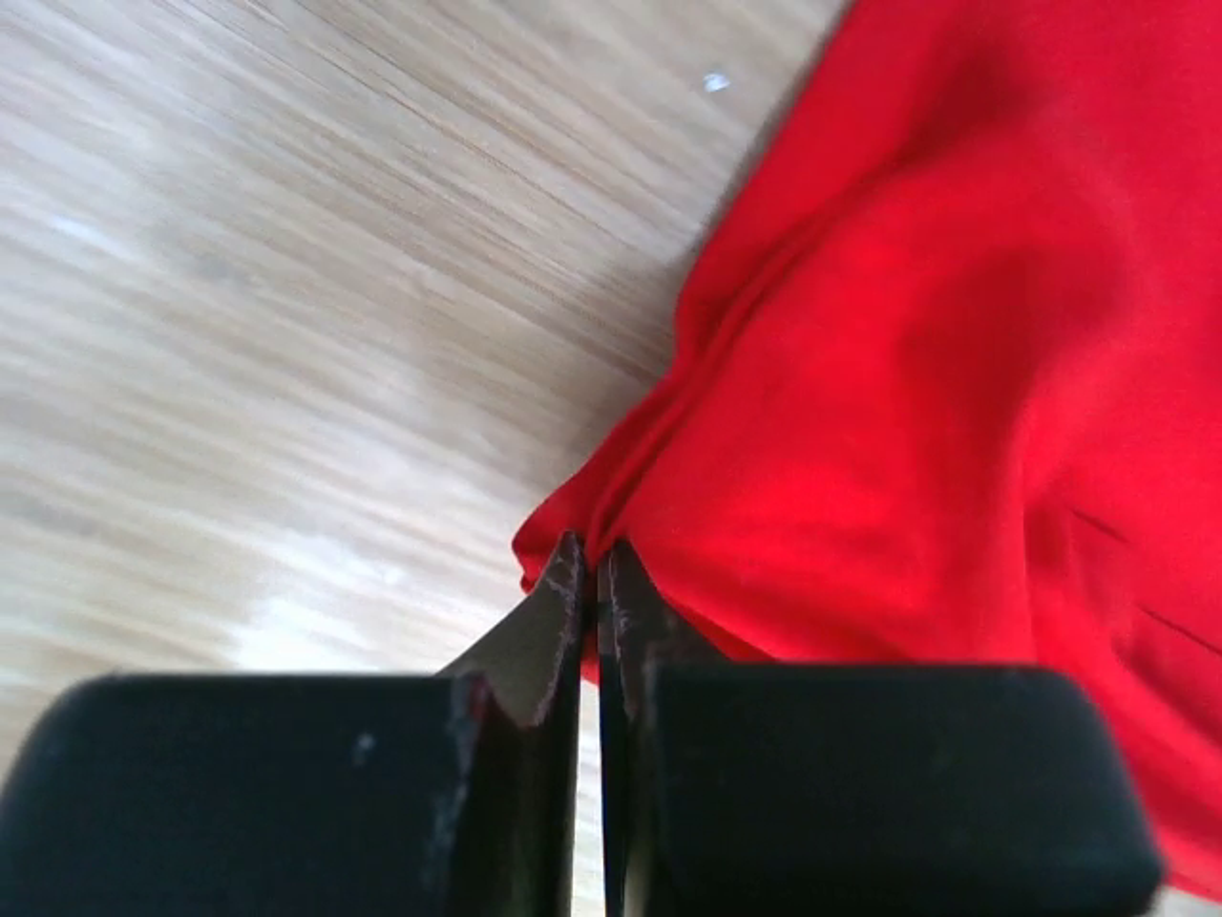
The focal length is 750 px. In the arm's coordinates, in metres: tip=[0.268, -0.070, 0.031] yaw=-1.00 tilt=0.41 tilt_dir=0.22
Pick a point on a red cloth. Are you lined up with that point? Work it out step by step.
Red cloth: at (927, 438)
Going straight down, the gripper lands at: (587, 517)
Offset right in the image: about 0.082 m
Offset up in the image: about 0.008 m
Image right, in the arm's axes = (cos(yaw), sin(yaw)) = (cos(-1.00), sin(-1.00)) = (0.540, -0.841)
Image up, in the arm's axes = (-sin(yaw), cos(yaw)) = (0.841, 0.540)
Move = offset right * image right + offset up * image up = 0.082 * (0.540, -0.841) + 0.008 * (0.841, 0.540) = (0.051, -0.065) m
Goal = tip + move = (0.268, -0.070) + (0.051, -0.065) = (0.319, -0.135) m
Distance to move = sqrt(0.051^2 + (-0.065)^2) = 0.083 m
Lined up (within 0.02 m)? 0.083 >= 0.02, so no
